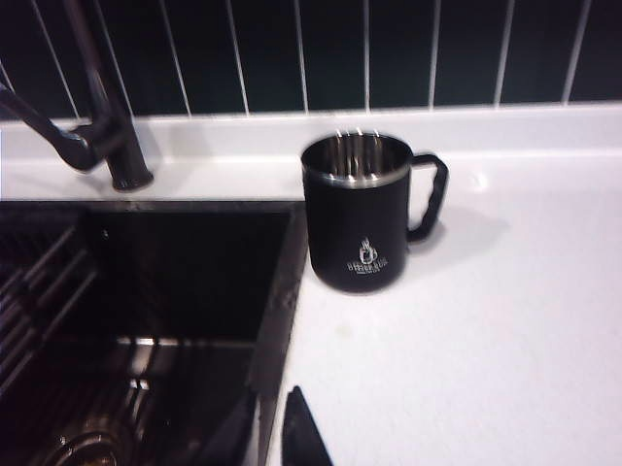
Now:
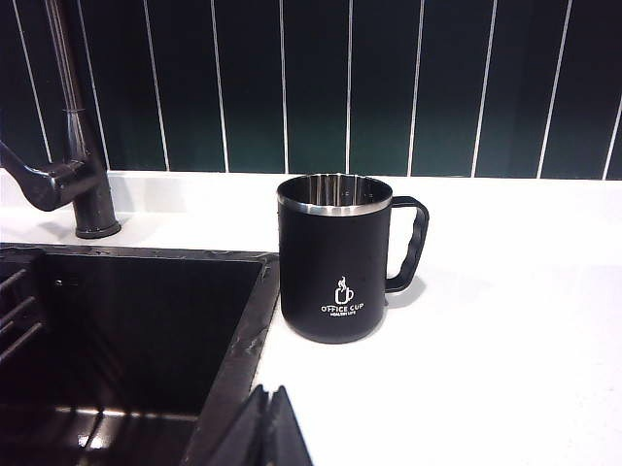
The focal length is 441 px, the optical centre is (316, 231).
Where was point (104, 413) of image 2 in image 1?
[160, 343]
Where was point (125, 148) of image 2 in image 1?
[146, 95]
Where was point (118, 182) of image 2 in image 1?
[144, 133]
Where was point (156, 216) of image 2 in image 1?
[184, 163]
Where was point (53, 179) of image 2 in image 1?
[86, 141]
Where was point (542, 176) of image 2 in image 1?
[571, 98]
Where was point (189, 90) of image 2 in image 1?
[202, 33]
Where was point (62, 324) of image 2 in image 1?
[114, 271]
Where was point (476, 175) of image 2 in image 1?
[501, 102]
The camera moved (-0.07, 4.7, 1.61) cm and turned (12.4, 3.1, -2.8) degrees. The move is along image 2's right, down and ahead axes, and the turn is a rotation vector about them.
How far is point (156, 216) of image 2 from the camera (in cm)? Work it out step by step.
Same point in image 1: (184, 163)
Lens distortion: small
Corrected for the turn = (184, 163) rotated by (-12.4, -3.1, 2.8) degrees = (160, 252)
Disparity in y = 252 - 216 = 36 px
Pixels from centre = 252 - 231 = 21 px
Depth = (focal length * move down - pixels from centre * move ahead) / disparity = (441 * 4.7 - 21 * 1.61) / 36 = (2072.7 - 33.81) / 36 = 2038.89 / 36 = 56.6 cm
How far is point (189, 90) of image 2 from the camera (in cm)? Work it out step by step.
Same point in image 1: (202, 33)
Lens distortion: small
Corrected for the turn = (202, 33) rotated by (-12.4, -3.1, 2.8) degrees = (192, 132)
Disparity in y = 132 - 90 = 42 px
Pixels from centre = 132 - 231 = -99 px
Depth = (focal length * move down - pixels from centre * move ahead) / disparity = (441 * 4.7 - (-99) * 1.61) / 42 = (2072.7 - (-159.39)) / 42 = 2232.09 / 42 = 53.1 cm
